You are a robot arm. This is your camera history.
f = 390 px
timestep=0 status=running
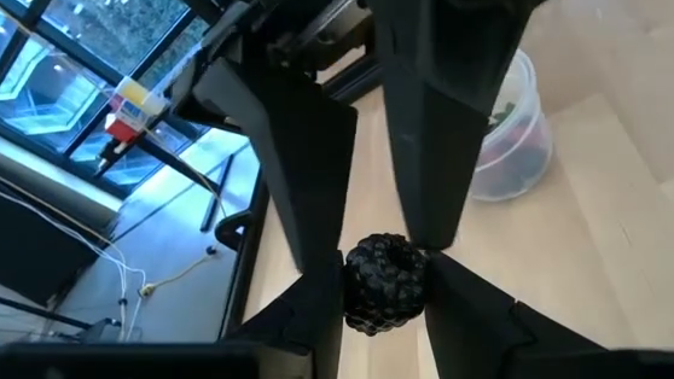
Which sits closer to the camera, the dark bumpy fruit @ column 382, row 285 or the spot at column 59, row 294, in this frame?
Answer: The dark bumpy fruit @ column 382, row 285.
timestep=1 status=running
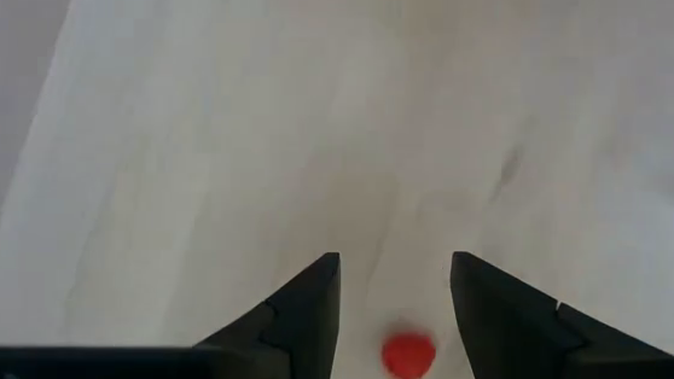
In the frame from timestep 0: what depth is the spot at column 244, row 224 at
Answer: 0.57 m.
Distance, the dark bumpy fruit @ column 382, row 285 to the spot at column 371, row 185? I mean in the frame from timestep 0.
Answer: 0.36 m.
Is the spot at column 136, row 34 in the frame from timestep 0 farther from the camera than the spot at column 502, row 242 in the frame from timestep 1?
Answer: Yes.
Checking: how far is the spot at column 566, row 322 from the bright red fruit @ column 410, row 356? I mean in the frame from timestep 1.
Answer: 0.15 m.
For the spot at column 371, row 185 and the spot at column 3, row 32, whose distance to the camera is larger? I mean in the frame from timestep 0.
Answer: The spot at column 3, row 32.
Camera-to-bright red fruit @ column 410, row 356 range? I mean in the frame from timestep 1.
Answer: 0.20 m.
